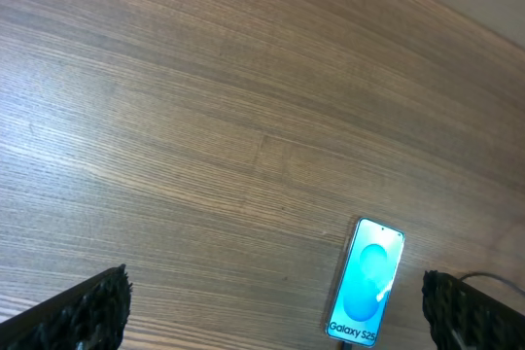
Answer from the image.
> How far away from the viewer does the phone located at 375,247 sit?
39.2 centimetres
> Exercise: find the lateral displacement from the fingertips to the phone located at 375,247.
right: 11.6 centimetres
